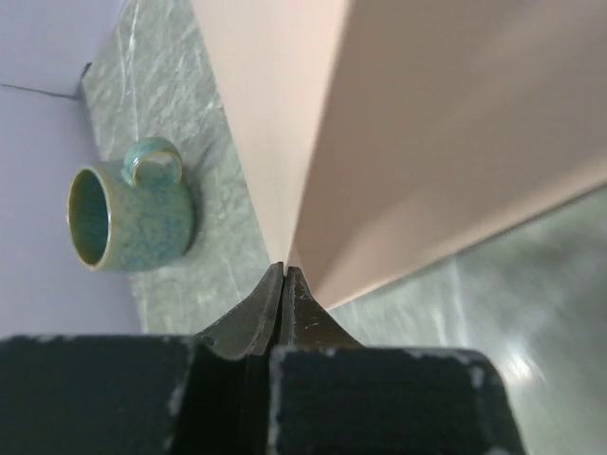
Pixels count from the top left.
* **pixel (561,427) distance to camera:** 7.3 inches
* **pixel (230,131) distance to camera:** 12.9 inches
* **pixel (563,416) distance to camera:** 7.3 inches
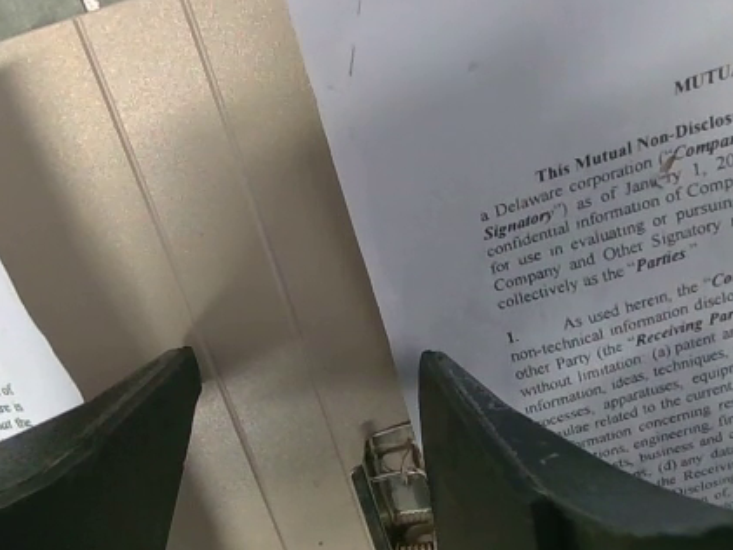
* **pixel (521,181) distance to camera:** 5.6 inches
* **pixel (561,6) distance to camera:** 5.2 inches
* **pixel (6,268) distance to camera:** 5.4 inches
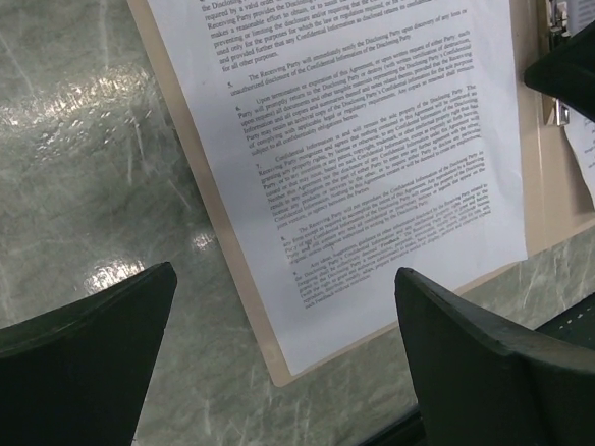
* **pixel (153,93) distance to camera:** 8.1 inches
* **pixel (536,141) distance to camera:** 12.0 inches
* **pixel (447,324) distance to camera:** 3.9 inches
